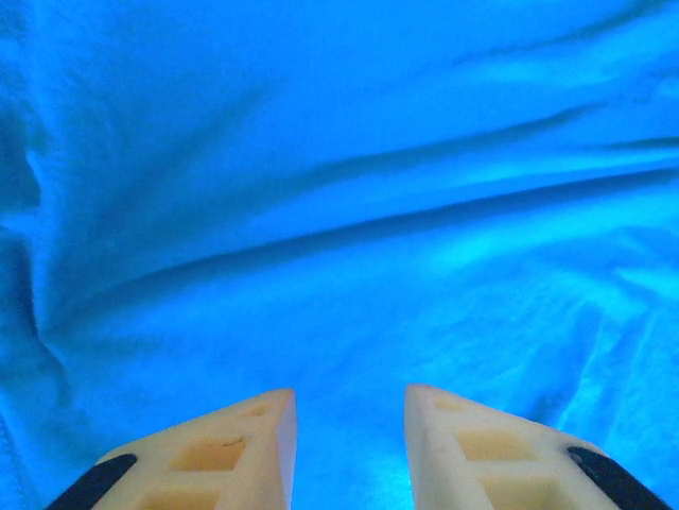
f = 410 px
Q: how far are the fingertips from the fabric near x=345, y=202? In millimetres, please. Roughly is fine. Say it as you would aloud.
Eighty-seven millimetres
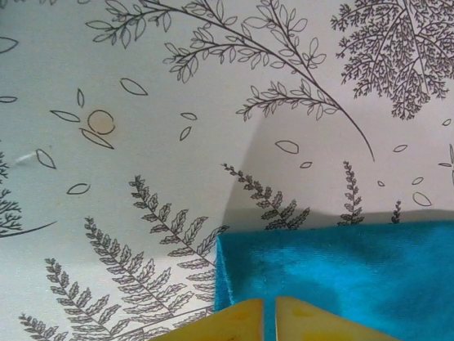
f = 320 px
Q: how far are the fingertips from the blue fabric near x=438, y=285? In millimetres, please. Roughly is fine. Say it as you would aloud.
Seventy-eight millimetres
